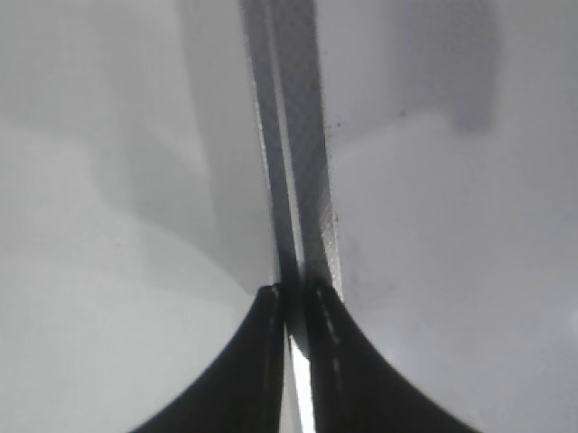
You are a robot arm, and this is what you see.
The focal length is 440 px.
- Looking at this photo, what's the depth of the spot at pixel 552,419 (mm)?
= 145
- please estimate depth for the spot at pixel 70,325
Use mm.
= 125
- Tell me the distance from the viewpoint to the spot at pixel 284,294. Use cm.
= 11.8
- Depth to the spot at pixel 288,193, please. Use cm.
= 11.2
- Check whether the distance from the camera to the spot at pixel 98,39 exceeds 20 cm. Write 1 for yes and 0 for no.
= 0
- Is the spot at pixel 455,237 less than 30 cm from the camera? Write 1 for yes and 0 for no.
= 1
